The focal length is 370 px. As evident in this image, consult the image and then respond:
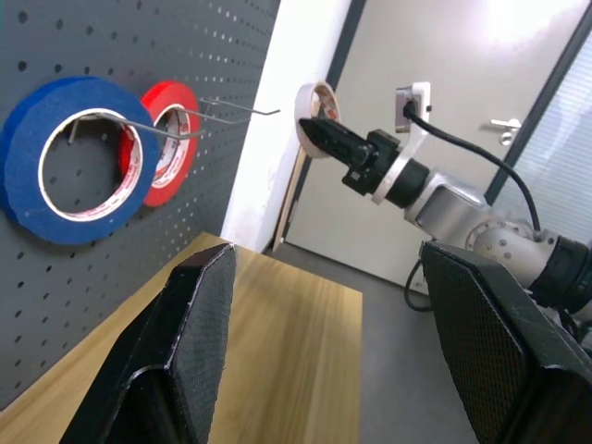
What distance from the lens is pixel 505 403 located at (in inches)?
2.47

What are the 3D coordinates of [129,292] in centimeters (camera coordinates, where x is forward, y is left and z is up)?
(42.6, 19.4, -8.1)

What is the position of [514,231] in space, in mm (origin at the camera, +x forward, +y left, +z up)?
(318, -194, -7)

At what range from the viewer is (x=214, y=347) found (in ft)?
0.264

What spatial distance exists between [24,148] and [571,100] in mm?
1840

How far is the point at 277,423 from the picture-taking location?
349 mm

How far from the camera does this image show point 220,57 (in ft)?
1.402

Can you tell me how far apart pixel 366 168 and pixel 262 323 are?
0.247 m

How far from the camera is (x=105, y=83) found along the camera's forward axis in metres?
0.230

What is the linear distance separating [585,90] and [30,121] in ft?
6.087

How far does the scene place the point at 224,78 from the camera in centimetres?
45.9

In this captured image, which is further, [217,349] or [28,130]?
[28,130]

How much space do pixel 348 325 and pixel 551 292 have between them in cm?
28.1

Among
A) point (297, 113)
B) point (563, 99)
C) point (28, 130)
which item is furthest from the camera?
point (563, 99)

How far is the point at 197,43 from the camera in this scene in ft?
1.194

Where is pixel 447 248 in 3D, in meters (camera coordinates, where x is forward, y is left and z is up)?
(0.096, -0.040, -0.006)

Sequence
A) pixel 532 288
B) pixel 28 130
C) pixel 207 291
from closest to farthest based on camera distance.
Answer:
pixel 207 291
pixel 28 130
pixel 532 288

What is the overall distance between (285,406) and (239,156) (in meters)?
0.463

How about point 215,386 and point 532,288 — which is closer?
point 215,386

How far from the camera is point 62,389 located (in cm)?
31.2

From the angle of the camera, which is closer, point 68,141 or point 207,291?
point 207,291

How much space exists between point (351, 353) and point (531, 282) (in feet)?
0.797

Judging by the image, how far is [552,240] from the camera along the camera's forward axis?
31.4 cm
